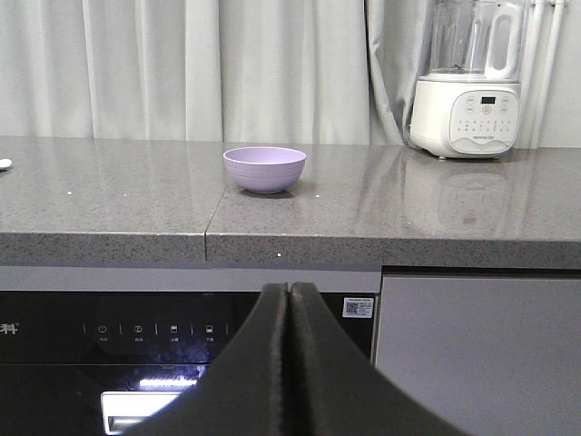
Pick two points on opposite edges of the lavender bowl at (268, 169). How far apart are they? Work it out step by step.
True size ≈ 11.8 cm
Edges: (227, 169), (302, 169)
Size in pixels = 302 − 227 = 75 px
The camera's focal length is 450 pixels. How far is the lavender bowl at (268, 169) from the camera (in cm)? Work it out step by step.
Depth = focal length × true size ÷ size in pixels = 450 × 11.8 ÷ 75 = 70.8 cm
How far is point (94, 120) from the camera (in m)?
1.16
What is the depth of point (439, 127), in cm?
98.2
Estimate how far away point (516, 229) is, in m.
0.60
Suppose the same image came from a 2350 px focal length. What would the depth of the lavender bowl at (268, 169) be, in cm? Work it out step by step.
Depth = focal length × true size ÷ size in pixels = 2350 × 11.8 ÷ 75 = 369.7 cm
